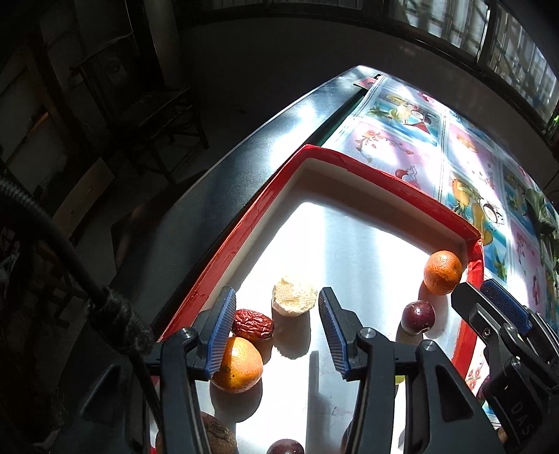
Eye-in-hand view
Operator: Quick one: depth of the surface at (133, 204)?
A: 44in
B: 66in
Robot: A
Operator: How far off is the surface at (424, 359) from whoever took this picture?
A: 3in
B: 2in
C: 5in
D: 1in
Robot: B
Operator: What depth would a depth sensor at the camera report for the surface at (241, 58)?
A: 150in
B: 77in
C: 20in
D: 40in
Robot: D
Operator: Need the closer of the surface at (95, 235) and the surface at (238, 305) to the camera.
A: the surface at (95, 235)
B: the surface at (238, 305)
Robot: B
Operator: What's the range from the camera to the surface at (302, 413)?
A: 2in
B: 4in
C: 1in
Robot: B
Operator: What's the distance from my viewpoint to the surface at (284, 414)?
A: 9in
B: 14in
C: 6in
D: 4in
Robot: D
